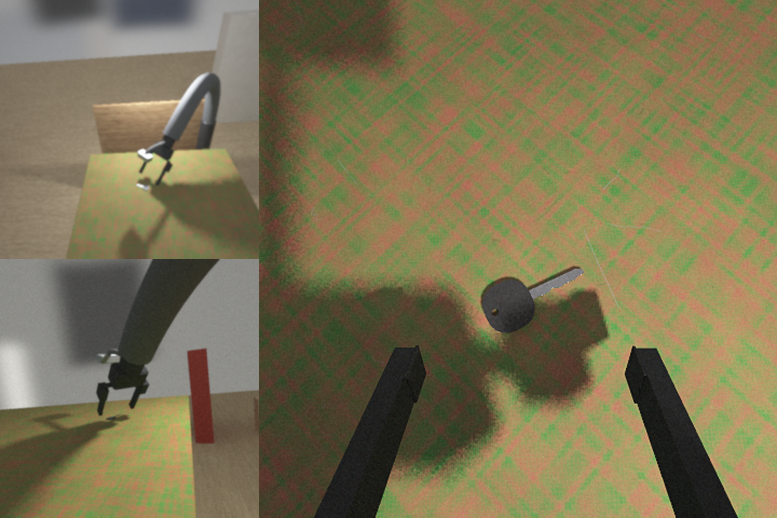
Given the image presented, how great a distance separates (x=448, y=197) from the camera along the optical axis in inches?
7.16

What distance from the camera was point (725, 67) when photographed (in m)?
0.193

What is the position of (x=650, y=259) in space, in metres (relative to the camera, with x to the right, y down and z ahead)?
(0.076, 0.000, 0.167)

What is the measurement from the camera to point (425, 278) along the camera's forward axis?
171mm

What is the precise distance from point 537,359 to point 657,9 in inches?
9.98

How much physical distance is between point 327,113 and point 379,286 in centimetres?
12.7

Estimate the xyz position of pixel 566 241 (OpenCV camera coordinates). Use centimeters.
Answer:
(2.8, -1.0, 17.2)

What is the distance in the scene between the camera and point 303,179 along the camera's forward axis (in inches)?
7.46

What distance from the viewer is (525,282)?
168mm

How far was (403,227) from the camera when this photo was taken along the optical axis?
179mm

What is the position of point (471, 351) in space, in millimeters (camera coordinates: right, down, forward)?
(-25, 51, 161)

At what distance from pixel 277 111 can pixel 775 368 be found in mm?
342

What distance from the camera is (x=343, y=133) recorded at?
7.72 inches

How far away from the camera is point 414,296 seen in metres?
0.169

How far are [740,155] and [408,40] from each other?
0.781 feet

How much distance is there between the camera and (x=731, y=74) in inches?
7.55

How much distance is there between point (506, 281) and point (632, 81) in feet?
0.519
